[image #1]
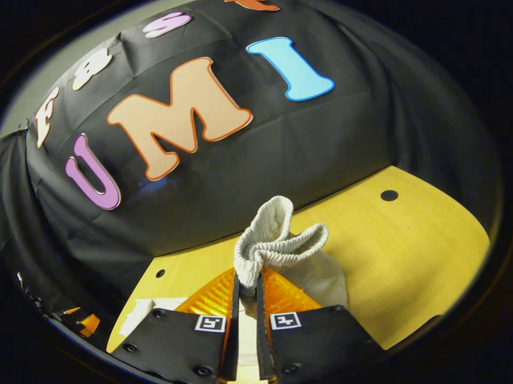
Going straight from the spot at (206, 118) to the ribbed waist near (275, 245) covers forty-three centimetres.
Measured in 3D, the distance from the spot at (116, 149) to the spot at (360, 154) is eighty-three centimetres.
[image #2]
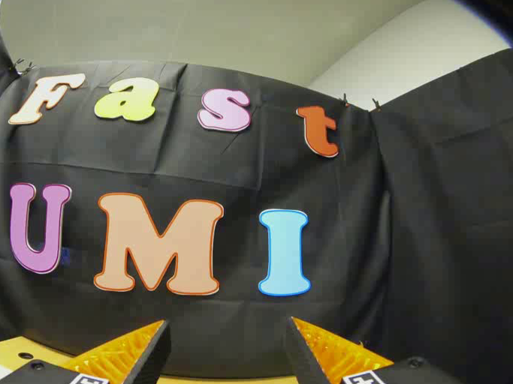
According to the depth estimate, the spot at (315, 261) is seventy-four centimetres from the camera.
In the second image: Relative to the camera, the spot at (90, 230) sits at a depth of fifty-six centimetres.
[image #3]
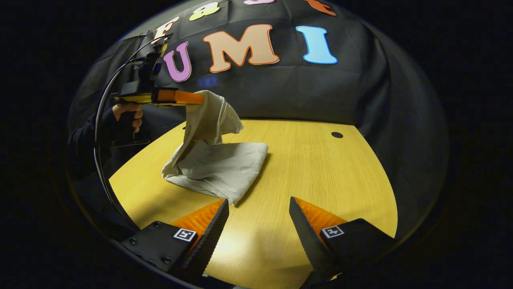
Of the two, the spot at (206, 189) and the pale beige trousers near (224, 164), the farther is the pale beige trousers near (224, 164).
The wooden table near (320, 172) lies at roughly thirty-two centimetres from the camera.
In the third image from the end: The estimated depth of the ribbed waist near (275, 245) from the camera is fourteen centimetres.
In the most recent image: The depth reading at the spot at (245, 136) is fifty-five centimetres.
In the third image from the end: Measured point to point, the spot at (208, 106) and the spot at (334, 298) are fifty-five centimetres apart.
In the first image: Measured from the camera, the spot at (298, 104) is forty-three centimetres away.
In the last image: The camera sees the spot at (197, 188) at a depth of thirty centimetres.
